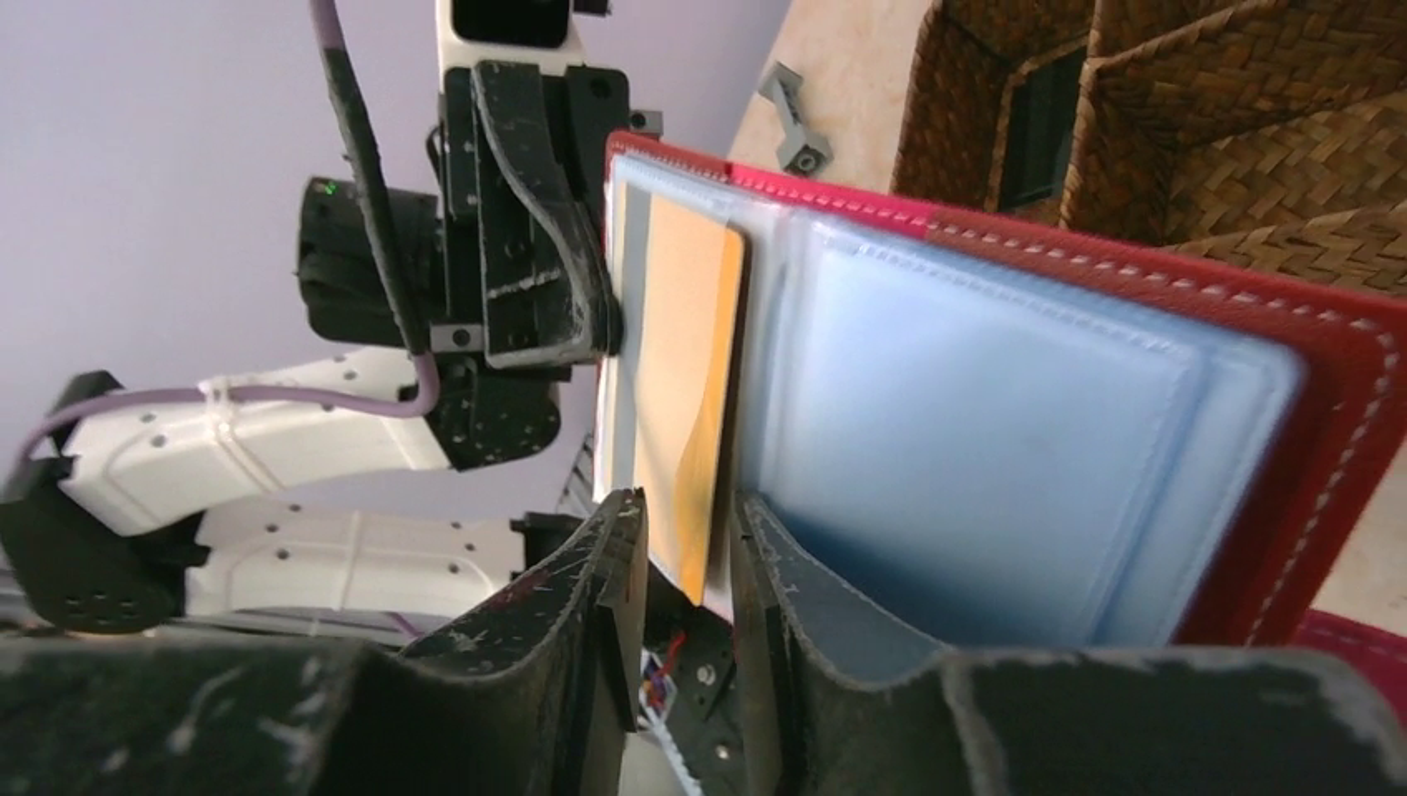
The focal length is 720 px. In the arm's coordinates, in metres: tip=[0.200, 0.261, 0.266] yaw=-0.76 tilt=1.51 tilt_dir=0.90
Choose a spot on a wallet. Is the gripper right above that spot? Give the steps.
Wallet: pixel (1067, 427)
Going straight down, the gripper lands at: (698, 505)
Offset right in the image ≈ 0.076 m
Offset up in the image ≈ -0.017 m (as if seen from straight overhead; perspective puts the point's pixel above the landing spot)
Image right, in the arm's axes = (cos(yaw), sin(yaw)) = (cos(-0.76), sin(-0.76)) = (0.725, -0.689)
Image up, in the arm's axes = (-sin(yaw), cos(yaw)) = (0.689, 0.725)
Move = offset right × image right + offset up × image up = 0.076 × (0.725, -0.689) + (-0.017) × (0.689, 0.725) = (0.043, -0.065) m
New position = tip + move = (0.200, 0.261) + (0.043, -0.065) = (0.243, 0.196) m
Length of the move = √(0.043² + (-0.065)²) = 0.078 m
Lined up (within 0.02 m)? 0.078 ≥ 0.02, so no
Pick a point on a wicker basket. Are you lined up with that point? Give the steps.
Wicker basket: pixel (1238, 153)
Going straight down, the gripper lands at: (698, 505)
Offset right in the image ≈ 0.087 m
Offset up in the image ≈ 0.204 m
Image right, in the arm's axes = (cos(yaw), sin(yaw)) = (cos(-0.76), sin(-0.76)) = (0.725, -0.689)
Image up, in the arm's axes = (-sin(yaw), cos(yaw)) = (0.689, 0.725)
Move = offset right × image right + offset up × image up = 0.087 × (0.725, -0.689) + 0.204 × (0.689, 0.725) = (0.204, 0.088) m
New position = tip + move = (0.200, 0.261) + (0.204, 0.088) = (0.404, 0.349) m
Length of the move = √(0.204² + 0.088²) = 0.222 m
Lined up (within 0.02 m)? 0.222 ≥ 0.02, so no
